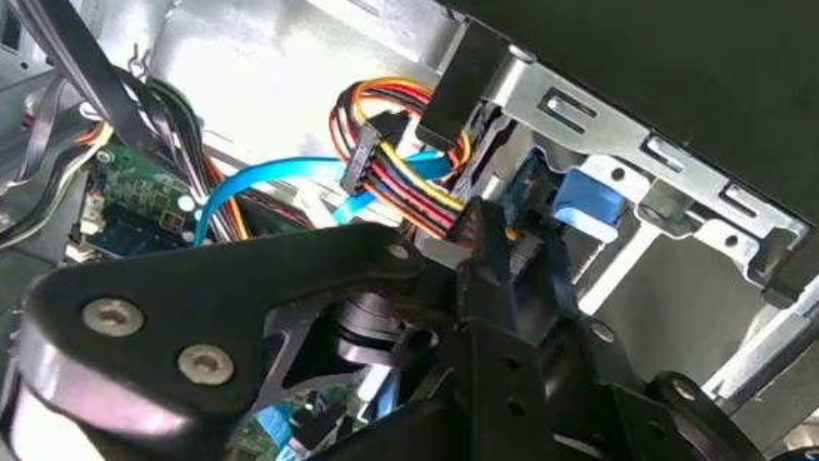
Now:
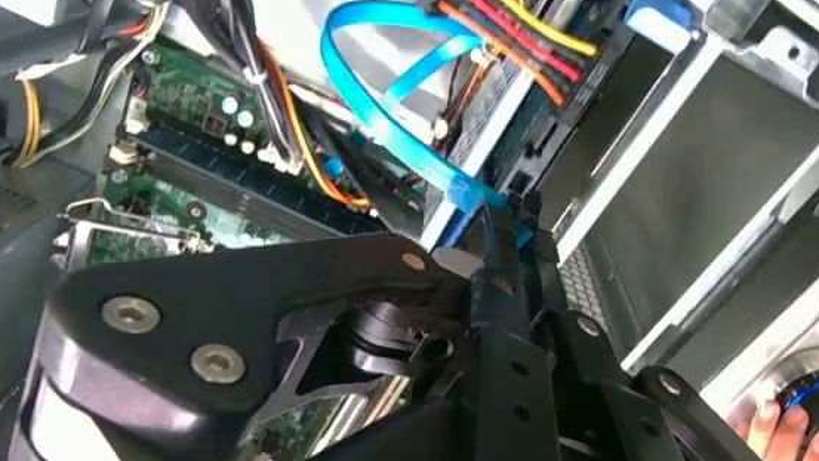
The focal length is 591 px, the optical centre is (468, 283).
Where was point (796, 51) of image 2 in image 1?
[734, 239]
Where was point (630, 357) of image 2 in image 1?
out of view
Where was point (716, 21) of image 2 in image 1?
[649, 211]
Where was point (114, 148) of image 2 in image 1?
[70, 247]
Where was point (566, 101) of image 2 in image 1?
hidden
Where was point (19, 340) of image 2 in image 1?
out of view
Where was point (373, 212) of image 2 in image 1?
hidden
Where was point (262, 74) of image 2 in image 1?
[208, 195]
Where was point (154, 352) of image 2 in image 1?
on the gripper
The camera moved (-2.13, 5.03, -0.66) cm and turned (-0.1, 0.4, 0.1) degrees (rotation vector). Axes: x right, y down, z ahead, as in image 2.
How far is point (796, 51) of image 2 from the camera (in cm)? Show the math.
Match in image 1: (734, 239)
Lens distortion: small
Without the rotation = (734, 239) rotated by (0.1, -0.4, -0.1) degrees = (729, 238)
Disparity in y = 238 - 51 = 187 px
Pixels from centre = 238 - 283 = -45 px
Depth = (focal length · move down - pixels from centre · move ahead) / disparity = (591 · 5.03 - (-45) · (-0.66)) / 187 = (2972.73 - 29.7) / 187 = 2943.03 / 187 = 15.7 cm
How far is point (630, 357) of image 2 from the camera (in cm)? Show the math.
Match in image 1: out of view, so can't triangulate
Depth ≈ 20.2 cm
